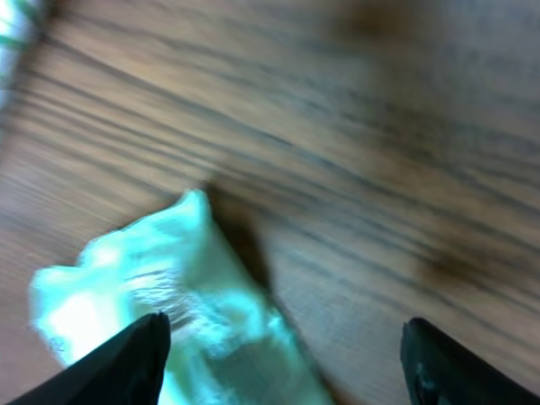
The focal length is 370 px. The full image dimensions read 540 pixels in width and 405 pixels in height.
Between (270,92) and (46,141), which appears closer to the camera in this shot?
(270,92)

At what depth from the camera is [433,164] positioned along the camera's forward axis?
0.09 m

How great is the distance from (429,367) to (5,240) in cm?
15.7

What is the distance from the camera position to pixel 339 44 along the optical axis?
88 mm

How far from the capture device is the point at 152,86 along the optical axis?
0.347 feet

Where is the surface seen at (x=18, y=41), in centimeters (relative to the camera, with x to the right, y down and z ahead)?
(-6.6, -4.3, 9.9)

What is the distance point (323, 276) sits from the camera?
114mm

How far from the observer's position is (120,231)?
12.4 centimetres

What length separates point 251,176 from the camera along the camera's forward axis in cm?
10.8

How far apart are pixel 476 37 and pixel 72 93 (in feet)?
0.37

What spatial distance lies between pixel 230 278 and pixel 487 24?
0.314 ft

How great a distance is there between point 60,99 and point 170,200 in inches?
1.82

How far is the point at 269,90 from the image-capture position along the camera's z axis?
9.7 cm

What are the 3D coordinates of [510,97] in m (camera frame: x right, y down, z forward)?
(0.057, -0.025, 0.083)

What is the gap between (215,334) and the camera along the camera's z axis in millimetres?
112

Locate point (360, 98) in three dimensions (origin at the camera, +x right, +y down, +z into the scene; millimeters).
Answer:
(23, -26, 91)

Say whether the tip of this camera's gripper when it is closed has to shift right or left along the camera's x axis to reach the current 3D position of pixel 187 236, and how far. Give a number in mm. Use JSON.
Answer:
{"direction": "left", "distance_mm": 29}

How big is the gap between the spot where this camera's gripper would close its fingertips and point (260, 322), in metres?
0.03

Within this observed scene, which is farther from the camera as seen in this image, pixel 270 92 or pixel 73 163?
pixel 73 163

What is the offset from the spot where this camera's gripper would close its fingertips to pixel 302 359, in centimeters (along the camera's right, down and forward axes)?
(0.7, 2.0, 3.1)

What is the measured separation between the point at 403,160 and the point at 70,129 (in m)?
0.10

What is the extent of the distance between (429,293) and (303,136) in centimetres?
5.9

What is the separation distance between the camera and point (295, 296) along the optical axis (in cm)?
11.9

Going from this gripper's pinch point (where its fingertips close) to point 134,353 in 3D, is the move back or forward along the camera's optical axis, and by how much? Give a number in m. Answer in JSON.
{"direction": "back", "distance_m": 0.017}

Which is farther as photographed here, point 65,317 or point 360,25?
point 65,317
